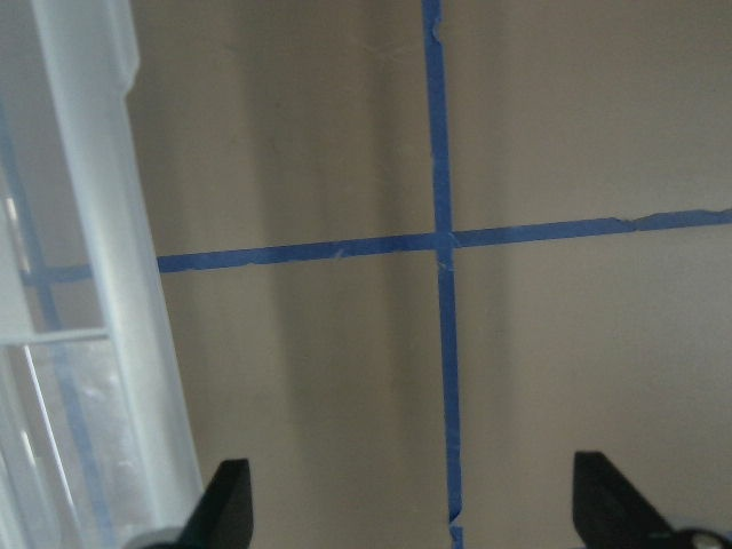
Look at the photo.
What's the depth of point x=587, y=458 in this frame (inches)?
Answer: It's about 5.4 inches away.
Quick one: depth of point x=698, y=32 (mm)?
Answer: About 292 millimeters from the camera.
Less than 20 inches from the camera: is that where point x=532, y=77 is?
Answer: Yes
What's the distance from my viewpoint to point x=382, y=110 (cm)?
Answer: Around 29.7 centimeters.
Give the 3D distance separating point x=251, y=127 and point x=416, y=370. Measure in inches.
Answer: About 7.0 inches apart.
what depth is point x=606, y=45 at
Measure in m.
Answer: Around 0.292 meters.
